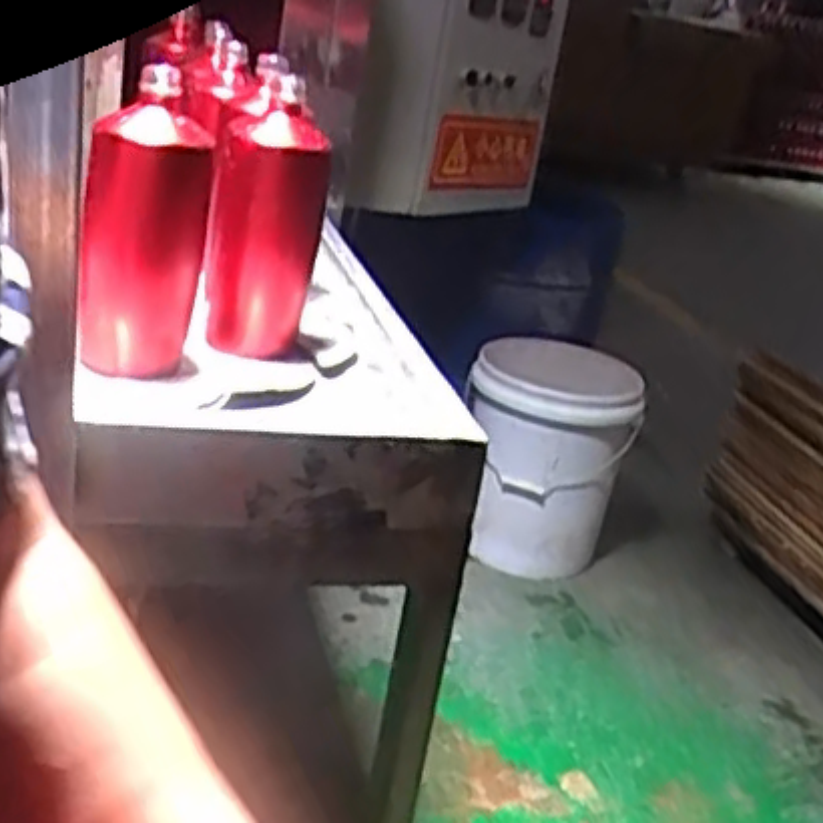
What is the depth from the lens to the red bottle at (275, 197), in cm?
86.6
